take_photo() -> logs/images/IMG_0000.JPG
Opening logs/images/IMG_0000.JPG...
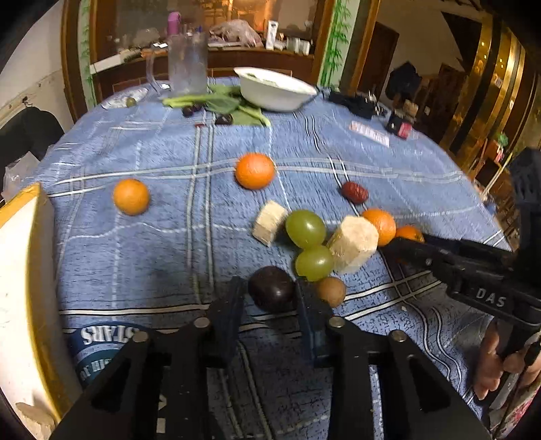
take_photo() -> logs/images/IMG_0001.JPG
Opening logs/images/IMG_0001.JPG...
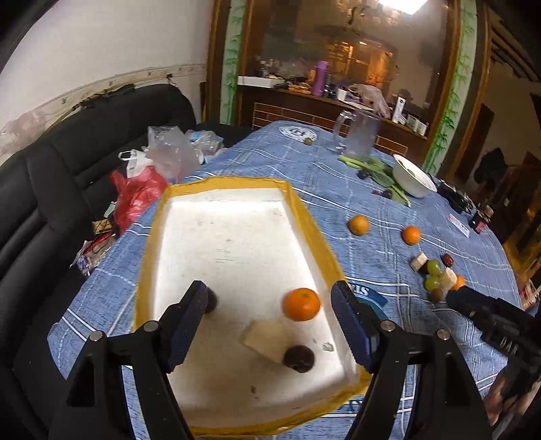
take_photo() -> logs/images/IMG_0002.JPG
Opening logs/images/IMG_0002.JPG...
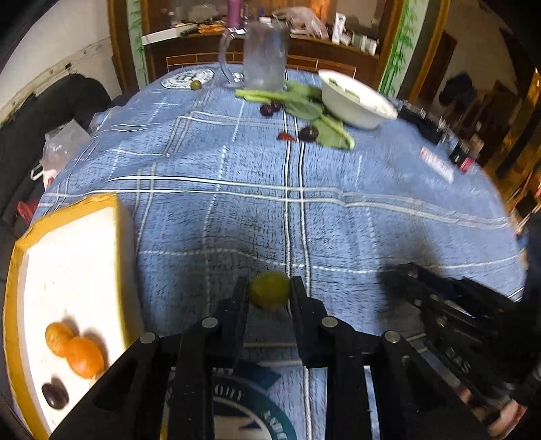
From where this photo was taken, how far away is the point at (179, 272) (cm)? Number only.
15.2
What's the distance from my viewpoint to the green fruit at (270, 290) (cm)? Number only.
12.9
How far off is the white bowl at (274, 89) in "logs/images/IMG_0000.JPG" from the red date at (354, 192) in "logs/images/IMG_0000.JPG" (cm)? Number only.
20.5
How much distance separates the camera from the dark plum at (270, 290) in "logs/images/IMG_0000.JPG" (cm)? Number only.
11.0
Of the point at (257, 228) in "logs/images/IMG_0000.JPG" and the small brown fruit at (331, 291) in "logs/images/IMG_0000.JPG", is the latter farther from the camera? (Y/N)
N
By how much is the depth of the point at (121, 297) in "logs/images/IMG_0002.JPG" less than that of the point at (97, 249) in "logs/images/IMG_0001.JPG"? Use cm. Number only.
44.1
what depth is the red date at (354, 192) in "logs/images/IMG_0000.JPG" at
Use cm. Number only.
19.1
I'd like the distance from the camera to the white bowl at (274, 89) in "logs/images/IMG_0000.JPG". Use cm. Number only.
26.7
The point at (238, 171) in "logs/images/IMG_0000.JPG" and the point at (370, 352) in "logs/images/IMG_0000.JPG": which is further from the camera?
point at (238, 171) in "logs/images/IMG_0000.JPG"
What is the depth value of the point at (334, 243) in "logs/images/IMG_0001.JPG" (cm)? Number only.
29.0
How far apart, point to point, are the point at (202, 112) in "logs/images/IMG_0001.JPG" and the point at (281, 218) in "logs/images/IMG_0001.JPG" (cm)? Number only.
158.9
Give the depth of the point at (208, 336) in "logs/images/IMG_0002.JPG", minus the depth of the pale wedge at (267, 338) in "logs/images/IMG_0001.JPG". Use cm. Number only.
-10.1
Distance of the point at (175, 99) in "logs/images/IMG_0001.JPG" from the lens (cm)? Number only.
94.2
